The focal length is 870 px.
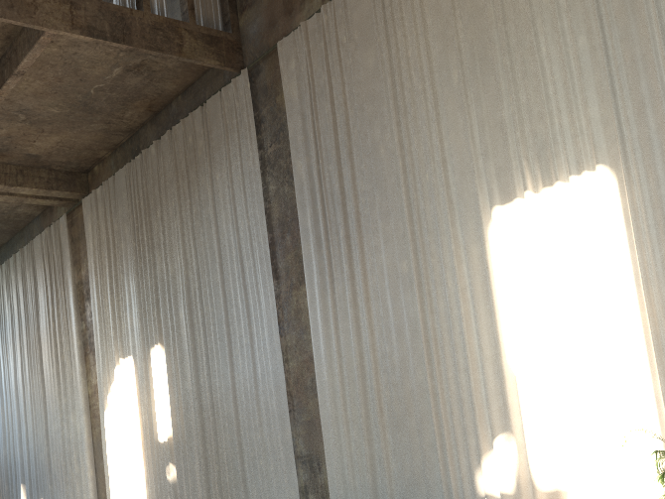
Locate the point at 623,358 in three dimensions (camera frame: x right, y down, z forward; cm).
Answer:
(326, 122, 962)

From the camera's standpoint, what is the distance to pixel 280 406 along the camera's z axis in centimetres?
1479

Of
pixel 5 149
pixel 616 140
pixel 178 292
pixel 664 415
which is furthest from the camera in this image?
pixel 5 149

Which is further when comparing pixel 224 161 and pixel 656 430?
pixel 224 161

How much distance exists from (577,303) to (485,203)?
197 centimetres

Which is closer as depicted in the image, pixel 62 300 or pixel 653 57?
pixel 653 57

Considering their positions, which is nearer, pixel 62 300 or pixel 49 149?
pixel 49 149

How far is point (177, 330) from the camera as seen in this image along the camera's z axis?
17723 mm

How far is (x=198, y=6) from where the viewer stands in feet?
54.9

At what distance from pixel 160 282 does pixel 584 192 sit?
10.6 metres

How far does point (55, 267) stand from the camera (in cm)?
2323

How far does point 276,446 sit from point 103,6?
7.91 meters

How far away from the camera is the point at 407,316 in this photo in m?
12.4

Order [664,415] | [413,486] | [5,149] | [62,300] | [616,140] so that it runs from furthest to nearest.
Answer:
[62,300] > [5,149] > [413,486] > [616,140] > [664,415]

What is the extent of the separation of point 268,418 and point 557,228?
22.1 ft

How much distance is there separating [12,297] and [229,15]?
1313cm

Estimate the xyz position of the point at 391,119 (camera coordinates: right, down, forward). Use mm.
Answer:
(864, -1873, 12962)

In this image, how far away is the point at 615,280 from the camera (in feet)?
31.9

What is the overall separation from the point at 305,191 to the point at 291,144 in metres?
0.93

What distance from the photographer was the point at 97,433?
21.1m

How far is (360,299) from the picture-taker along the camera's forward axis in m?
13.3

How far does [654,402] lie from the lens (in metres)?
9.28

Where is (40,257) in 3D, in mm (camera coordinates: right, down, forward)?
(-7965, 244, 24074)
